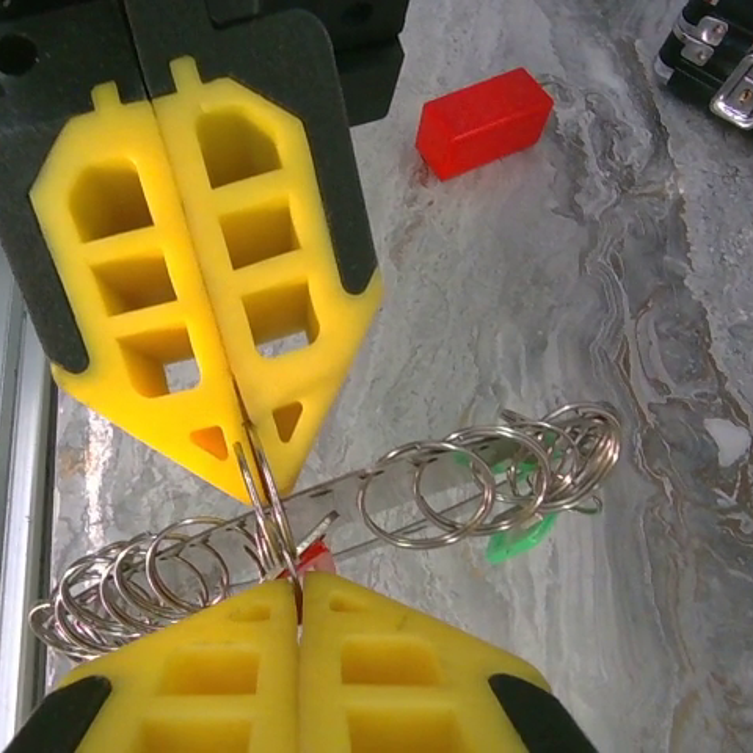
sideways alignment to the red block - 10.0 cm right
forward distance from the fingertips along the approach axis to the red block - 25.8 cm
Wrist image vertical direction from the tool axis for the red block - Up
